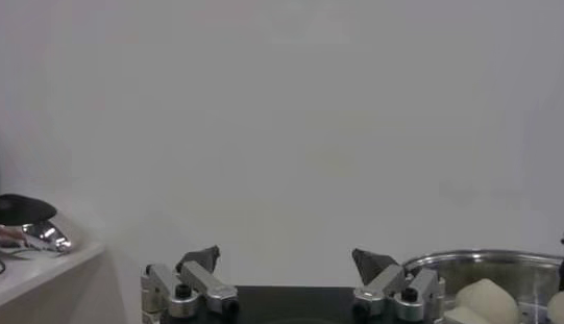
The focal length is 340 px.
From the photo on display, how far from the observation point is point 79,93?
0.67 metres

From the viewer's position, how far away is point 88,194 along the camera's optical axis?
2.243 feet

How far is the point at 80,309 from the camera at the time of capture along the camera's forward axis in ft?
2.29

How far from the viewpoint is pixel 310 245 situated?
0.67 m

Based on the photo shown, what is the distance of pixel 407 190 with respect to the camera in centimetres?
66.0

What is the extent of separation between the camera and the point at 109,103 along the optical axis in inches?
26.47

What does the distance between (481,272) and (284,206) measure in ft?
1.12

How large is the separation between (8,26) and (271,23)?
1.723 ft

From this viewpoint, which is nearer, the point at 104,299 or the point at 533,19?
the point at 533,19

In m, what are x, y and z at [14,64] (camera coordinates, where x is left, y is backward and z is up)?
(0.540, -0.675, 0.197)

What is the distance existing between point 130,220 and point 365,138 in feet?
1.62

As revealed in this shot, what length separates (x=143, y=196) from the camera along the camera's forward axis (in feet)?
2.23

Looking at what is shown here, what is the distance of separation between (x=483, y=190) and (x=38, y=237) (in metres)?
0.82

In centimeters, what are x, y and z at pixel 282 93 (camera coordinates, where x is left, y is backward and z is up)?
(0.1, -65.9, 13.1)

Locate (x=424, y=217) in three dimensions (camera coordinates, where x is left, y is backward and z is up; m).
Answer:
(-0.274, -0.662, -0.106)

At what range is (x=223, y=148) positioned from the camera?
0.67 m

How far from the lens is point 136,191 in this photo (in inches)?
26.76

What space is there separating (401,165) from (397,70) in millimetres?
178

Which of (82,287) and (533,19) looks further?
(82,287)

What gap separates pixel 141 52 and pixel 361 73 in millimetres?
426
